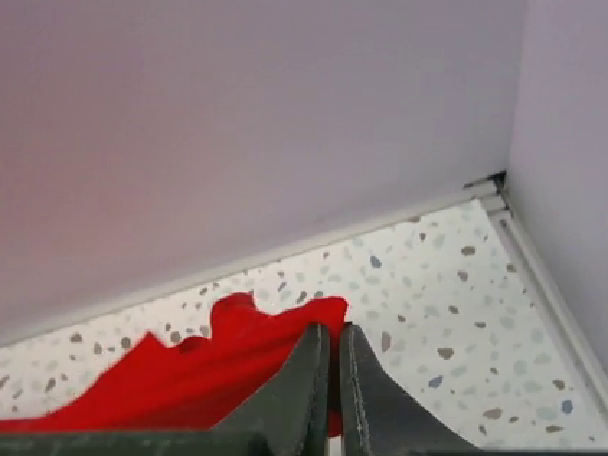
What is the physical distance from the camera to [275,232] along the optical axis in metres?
0.793

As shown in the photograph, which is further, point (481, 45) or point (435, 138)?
point (435, 138)

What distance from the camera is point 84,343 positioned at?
0.782 metres

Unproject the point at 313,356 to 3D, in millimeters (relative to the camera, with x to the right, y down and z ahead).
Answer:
(2, 26, 112)

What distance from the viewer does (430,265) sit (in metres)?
0.732

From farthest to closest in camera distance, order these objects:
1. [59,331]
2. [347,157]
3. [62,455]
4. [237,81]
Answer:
1. [59,331]
2. [347,157]
3. [237,81]
4. [62,455]

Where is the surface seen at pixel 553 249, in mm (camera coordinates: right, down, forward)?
(319, 27, 704)

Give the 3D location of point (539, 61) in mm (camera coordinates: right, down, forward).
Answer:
(255, -181, 609)

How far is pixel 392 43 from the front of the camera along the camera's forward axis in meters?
0.598

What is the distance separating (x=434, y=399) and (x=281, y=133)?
0.352 meters

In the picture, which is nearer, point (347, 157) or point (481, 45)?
point (481, 45)

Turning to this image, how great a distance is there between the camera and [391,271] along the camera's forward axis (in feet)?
2.431

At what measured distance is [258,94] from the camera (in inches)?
24.11

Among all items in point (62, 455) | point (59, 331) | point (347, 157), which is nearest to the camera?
point (62, 455)

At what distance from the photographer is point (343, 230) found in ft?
2.604

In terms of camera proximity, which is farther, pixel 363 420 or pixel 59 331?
pixel 59 331

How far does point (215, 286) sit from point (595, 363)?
500 mm

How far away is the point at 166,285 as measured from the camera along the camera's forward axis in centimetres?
80.6

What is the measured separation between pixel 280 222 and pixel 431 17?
329mm

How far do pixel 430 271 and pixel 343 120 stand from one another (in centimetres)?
22.5

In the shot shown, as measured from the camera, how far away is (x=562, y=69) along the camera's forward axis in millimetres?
563

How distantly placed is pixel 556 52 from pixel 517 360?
338 millimetres

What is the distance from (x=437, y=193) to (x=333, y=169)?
170 millimetres
